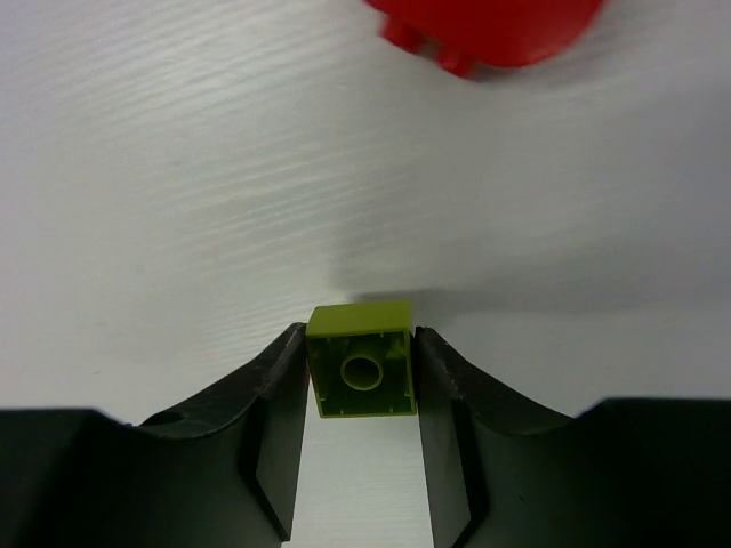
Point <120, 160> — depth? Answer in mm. 162 mm
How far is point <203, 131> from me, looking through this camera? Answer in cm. 15.3 cm
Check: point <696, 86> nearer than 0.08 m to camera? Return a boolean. False
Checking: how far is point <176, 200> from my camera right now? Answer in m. 0.164 m
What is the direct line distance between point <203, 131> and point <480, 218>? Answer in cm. 9.7 cm
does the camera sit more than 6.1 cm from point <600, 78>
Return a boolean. True
